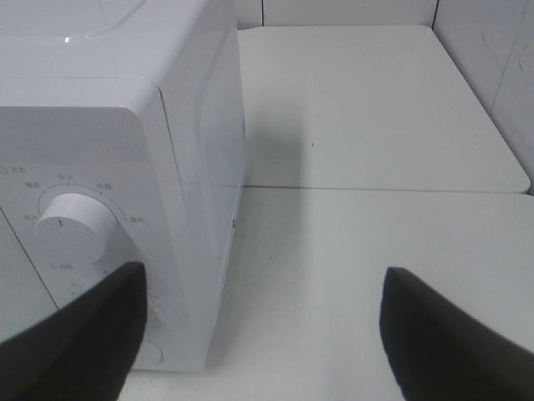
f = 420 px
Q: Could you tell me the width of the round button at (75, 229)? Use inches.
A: 1.3 inches
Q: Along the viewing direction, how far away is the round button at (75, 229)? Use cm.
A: 21.1 centimeters
